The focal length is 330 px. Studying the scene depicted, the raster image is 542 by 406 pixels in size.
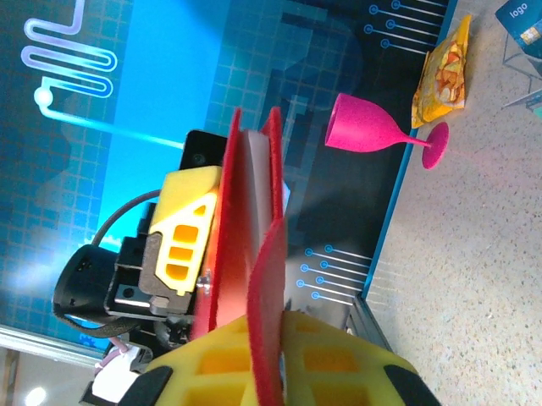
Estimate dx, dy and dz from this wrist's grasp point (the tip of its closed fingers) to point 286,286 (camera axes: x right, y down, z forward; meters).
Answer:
(0.031, 0.144, 0.646)

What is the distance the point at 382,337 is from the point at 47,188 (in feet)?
2.422

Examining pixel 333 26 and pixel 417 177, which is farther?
pixel 333 26

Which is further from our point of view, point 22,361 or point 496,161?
point 22,361

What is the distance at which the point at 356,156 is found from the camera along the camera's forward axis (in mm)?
688

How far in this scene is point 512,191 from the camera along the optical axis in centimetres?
31.8

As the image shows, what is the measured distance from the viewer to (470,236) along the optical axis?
368mm

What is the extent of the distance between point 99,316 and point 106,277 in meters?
0.029

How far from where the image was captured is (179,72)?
67.6 cm

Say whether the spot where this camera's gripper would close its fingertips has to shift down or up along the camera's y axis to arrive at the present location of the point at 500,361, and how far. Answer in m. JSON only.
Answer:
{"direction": "down", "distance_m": 0.098}

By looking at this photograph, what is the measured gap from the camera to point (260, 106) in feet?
2.243

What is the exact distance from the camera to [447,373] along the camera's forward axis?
0.346 m

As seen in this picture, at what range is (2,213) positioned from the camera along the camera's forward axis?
728mm

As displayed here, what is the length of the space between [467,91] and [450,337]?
0.328m

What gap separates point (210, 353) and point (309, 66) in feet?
2.235

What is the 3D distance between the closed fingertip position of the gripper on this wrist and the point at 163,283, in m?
0.087

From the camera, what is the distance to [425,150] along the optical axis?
1.789 ft

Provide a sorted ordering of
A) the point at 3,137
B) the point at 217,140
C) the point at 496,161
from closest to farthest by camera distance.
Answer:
the point at 217,140
the point at 496,161
the point at 3,137

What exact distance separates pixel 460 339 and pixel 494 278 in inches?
2.99

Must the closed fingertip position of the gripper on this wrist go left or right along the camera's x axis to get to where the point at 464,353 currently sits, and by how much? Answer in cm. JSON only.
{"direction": "right", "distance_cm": 19.1}

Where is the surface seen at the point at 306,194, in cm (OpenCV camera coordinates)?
(7.2, -2.4, 70.6)

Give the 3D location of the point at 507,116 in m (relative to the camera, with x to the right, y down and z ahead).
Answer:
(0.254, -0.098, 0.354)

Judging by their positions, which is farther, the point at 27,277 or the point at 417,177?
the point at 27,277

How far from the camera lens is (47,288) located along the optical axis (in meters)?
0.756

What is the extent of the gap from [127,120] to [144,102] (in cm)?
5.2

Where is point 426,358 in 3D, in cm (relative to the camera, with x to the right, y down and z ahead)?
(18.4, 18.2, 39.3)

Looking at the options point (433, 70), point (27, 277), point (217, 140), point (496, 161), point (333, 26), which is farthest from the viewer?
point (27, 277)
